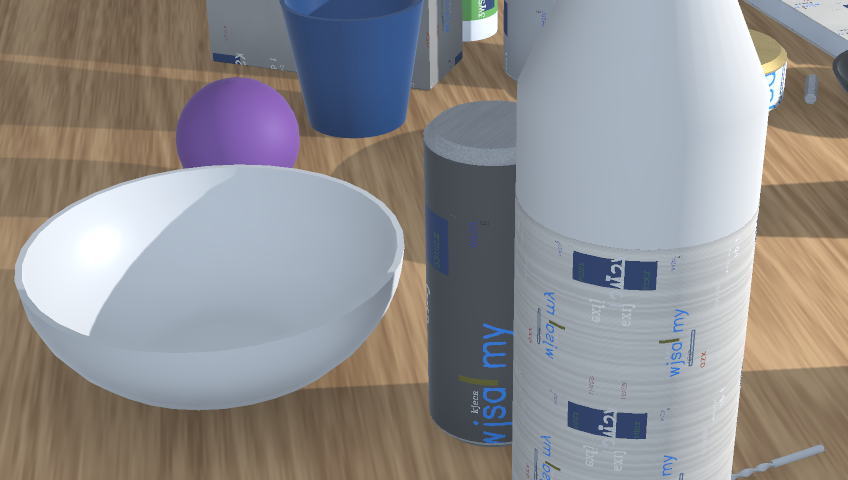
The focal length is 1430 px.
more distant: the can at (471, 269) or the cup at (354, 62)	The cup
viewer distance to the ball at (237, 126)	74.1 centimetres
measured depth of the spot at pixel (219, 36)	95.6 centimetres
